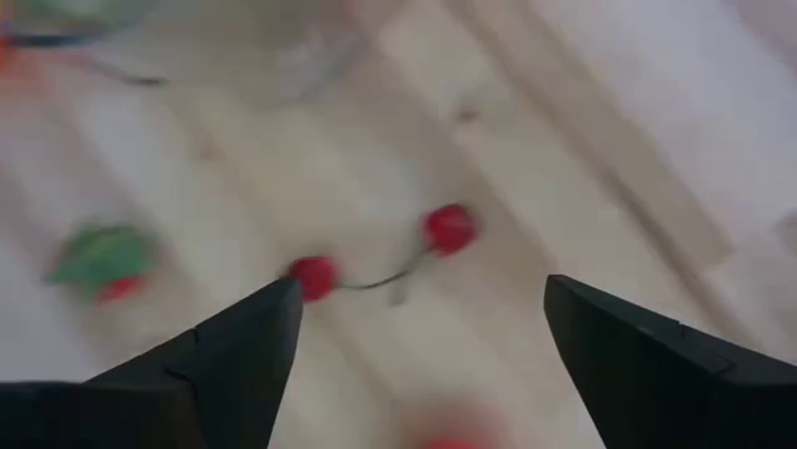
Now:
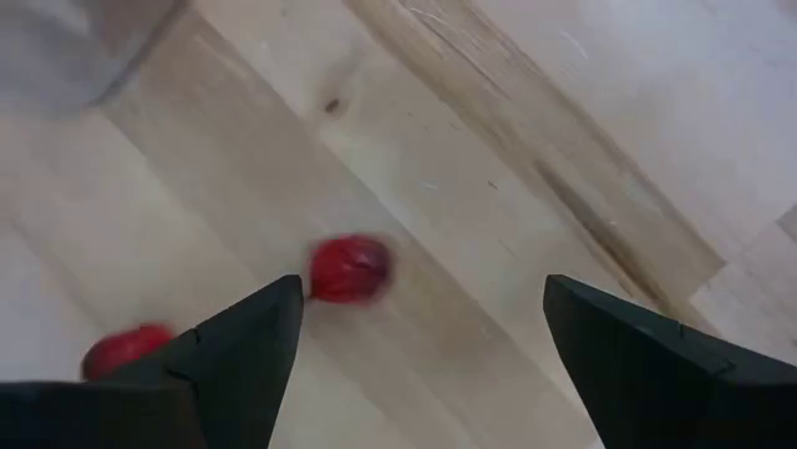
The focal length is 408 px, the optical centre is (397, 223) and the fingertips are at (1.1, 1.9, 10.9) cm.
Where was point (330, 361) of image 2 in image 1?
[433, 294]
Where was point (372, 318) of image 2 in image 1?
[464, 263]
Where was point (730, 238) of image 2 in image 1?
[737, 233]
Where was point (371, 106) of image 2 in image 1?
[494, 118]
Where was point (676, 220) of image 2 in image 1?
[702, 215]
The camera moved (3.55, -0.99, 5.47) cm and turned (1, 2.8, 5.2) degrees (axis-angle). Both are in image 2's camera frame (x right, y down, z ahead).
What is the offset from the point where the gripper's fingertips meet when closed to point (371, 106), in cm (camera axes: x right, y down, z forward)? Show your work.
Same point in image 1: (494, 118)
Lens distortion: small
Without the rotation = (494, 118) rotated by (-1, -2.8, -5.2) degrees = (463, 119)
Shift in x = 463 − 371 = 92 px
Pixels from centre = 463 − 397 = 66 px
Depth = (focal length × move right − pixels from centre × move ahead) / shift = (408 × 3.55 − 66 × 5.47) / 92 = (1448.4 − 361.02) / 92 = 1087.38 / 92 = 11.8 cm
Right of the camera = (x − centre x) × depth / focal length = (371 − 397) × 11.8 / 408 = -0.8 cm
Down from the camera = (y − centre y) × depth / focal length = (106 − 223) × 11.8 / 408 = -3.4 cm
Offset = (right, down, depth) − fingertips = (-0.8, -3.4, 11.8) − (1.1, 1.9, 10.9) = (-1.9, -5.3, 0.9) cm
Between the fingers? no
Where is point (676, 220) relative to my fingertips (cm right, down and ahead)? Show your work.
Same point in image 1: (702, 215)
Lens distortion: small
Without the rotation = (702, 215) rotated by (-1, -2.8, -5.2) degrees = (670, 196)
Shift in y = 196 − 220 = -24 px
Pixels from centre = 196 − 223 = -27 px
Depth = (focal length × move down − pixels from centre × move ahead) / shift = (408 × (-0.99) − (-27) × 5.47) / (-24) = (-403.92 − (-147.69)) / (-24) = -256.23 / (-24) = 10.7 cm
Right of the camera = (x − centre x) × depth / focal length = (676 − 397) × 10.7 / 408 = 7.3 cm
Down from the camera = (y − centre y) × depth / focal length = (220 − 223) × 10.7 / 408 = -0.1 cm
Offset = (right, down, depth) − fingertips = (7.3, -0.1, 10.7) − (1.1, 1.9, 10.9) = (6.2, -2.0, -0.2) cm
Between the fingers? no
